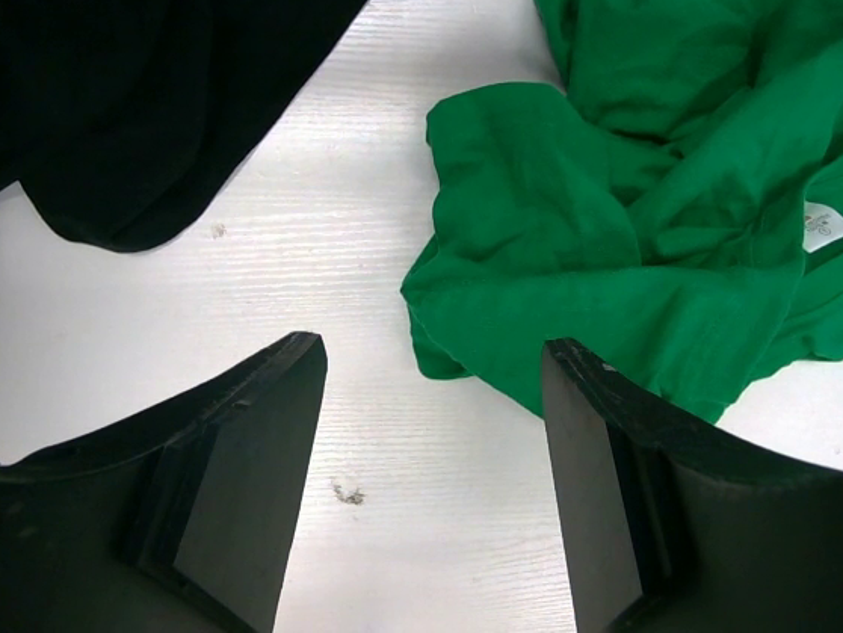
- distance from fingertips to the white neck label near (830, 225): 9.2 inches
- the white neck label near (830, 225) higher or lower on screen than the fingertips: higher
